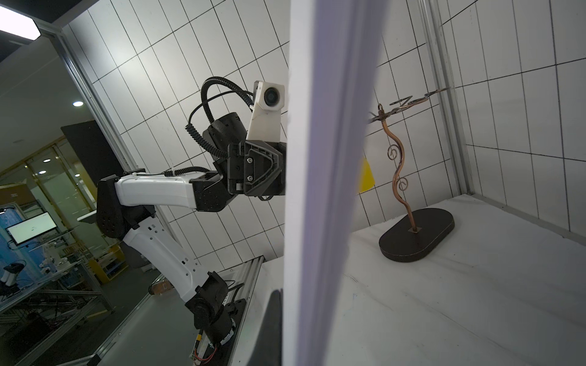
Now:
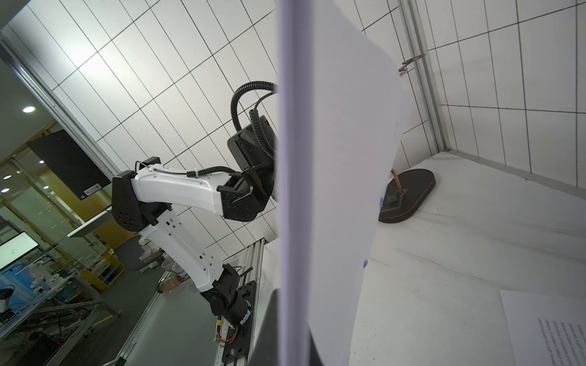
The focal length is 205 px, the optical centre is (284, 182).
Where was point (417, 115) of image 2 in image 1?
[438, 152]
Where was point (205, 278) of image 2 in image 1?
[187, 284]
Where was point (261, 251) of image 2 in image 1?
[257, 269]
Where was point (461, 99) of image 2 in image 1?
[489, 140]
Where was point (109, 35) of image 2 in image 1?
[150, 41]
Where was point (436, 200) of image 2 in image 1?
[453, 245]
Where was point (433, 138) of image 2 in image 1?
[456, 178]
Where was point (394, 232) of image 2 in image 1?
[402, 273]
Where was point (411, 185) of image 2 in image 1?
[426, 224]
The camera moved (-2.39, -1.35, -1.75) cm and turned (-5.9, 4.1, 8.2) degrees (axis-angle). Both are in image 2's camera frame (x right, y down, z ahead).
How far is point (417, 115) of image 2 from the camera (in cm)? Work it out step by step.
Match in image 1: (438, 152)
Lens distortion: small
With the camera's turn undone = (438, 152) rotated by (5.9, -4.1, -8.2) degrees = (413, 112)
Parallax in x = 413 - 417 = -4 px, too small to triangulate
Depth ≈ 68.5 cm
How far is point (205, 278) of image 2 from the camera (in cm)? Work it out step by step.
Match in image 1: (187, 284)
Lens distortion: small, but non-square pixels can throw off triangulation
Depth ≈ 47.3 cm
